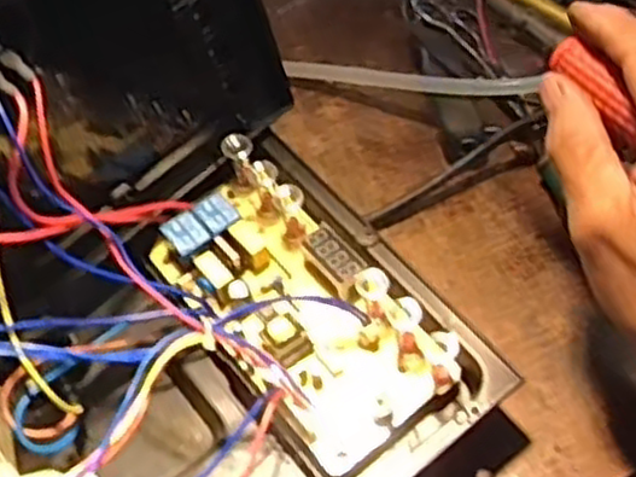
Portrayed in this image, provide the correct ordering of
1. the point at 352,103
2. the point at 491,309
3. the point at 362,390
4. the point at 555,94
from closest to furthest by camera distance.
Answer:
the point at 555,94 → the point at 362,390 → the point at 491,309 → the point at 352,103

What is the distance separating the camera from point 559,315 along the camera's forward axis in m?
0.39

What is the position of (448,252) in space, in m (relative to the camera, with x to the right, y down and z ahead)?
(0.066, 0.007, 0.420)

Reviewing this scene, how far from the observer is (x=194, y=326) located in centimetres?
32.8

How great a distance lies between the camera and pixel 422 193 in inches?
17.20

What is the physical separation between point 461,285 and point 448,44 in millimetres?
158

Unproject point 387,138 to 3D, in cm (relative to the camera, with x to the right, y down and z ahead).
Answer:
(3.9, -5.6, 46.7)

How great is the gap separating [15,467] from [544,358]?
22.2 centimetres

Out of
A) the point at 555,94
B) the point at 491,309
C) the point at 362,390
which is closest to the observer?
the point at 555,94

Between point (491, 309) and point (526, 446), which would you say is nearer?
point (526, 446)

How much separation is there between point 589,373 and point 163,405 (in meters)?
0.19

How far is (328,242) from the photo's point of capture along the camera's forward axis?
0.38 m

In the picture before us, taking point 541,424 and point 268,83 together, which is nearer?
point 541,424

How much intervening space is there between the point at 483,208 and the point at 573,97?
5.47 inches

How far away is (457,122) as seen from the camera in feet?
1.43

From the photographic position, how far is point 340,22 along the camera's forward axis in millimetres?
527

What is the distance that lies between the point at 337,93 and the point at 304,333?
0.18m

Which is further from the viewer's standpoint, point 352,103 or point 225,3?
point 352,103

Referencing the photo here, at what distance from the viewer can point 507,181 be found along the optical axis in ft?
1.43

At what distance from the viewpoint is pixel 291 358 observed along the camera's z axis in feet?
1.18

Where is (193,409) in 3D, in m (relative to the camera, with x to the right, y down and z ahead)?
(-0.052, 0.074, 0.384)

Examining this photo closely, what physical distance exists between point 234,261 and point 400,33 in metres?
0.20

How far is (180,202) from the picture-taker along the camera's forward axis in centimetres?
40.2
